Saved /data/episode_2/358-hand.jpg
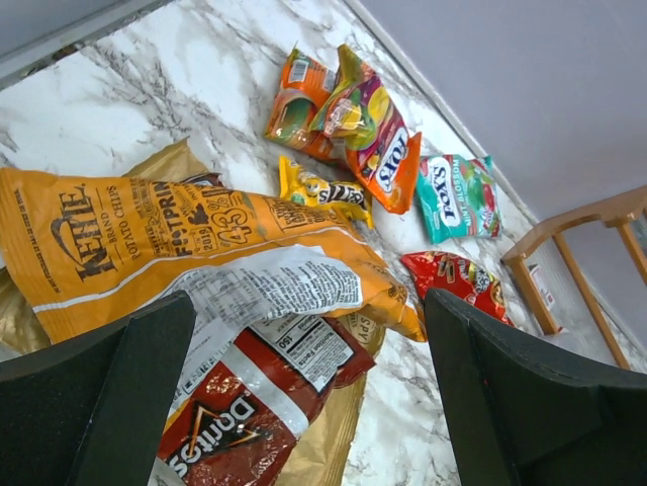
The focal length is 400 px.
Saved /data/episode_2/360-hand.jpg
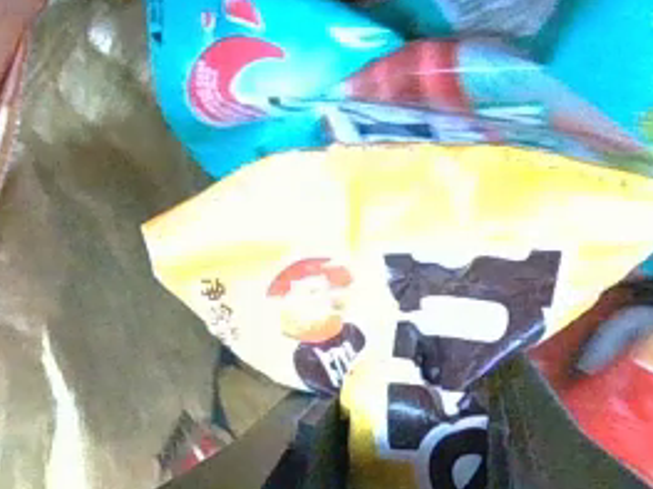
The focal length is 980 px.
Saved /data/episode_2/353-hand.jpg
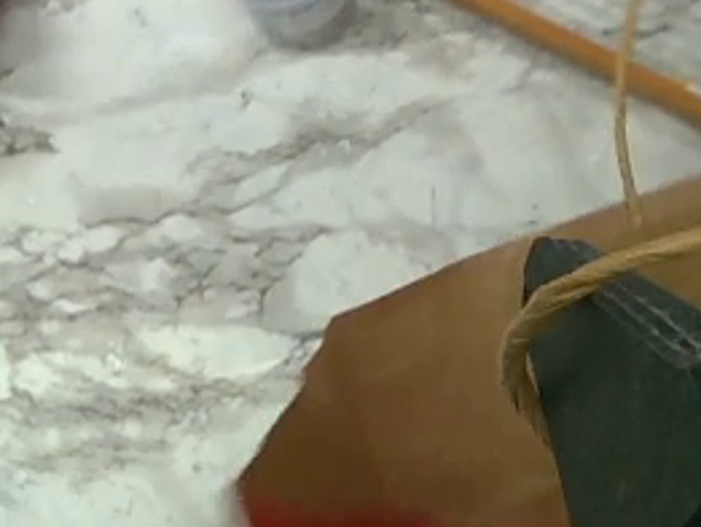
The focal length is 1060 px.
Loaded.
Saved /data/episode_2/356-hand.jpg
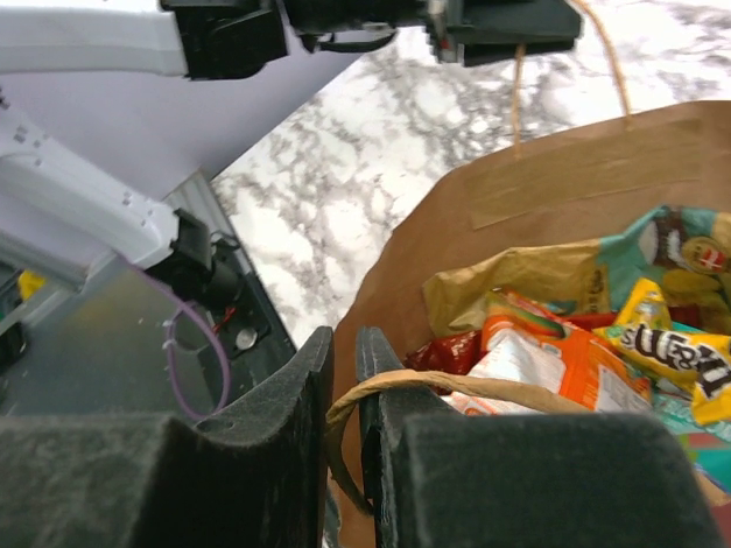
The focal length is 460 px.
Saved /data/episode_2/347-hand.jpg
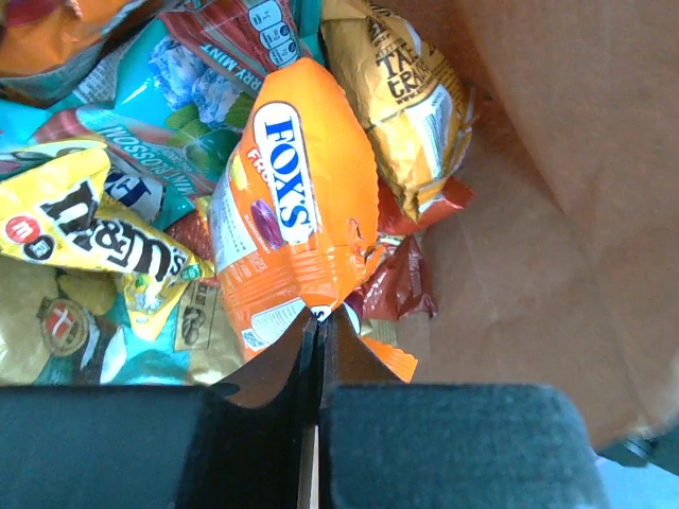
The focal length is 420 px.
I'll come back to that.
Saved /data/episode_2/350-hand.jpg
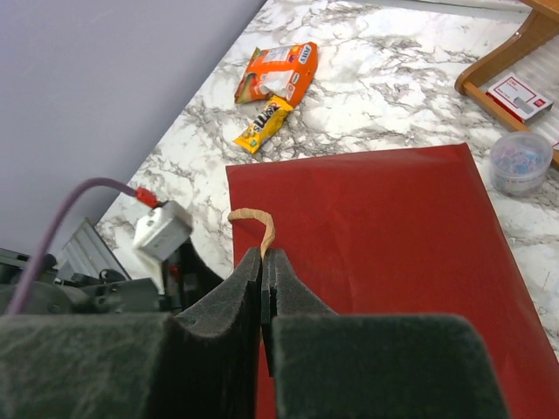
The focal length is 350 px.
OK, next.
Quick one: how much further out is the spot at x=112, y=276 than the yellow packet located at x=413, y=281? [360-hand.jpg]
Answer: around 8.2 centimeters
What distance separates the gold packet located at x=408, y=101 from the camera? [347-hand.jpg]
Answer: around 17.4 centimeters
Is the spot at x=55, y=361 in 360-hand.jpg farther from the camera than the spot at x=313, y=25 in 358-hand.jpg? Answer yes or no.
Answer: no
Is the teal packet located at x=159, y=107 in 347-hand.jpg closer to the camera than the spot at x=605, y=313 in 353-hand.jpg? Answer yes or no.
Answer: no
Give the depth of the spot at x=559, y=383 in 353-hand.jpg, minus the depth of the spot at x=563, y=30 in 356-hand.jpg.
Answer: -14.8 centimeters
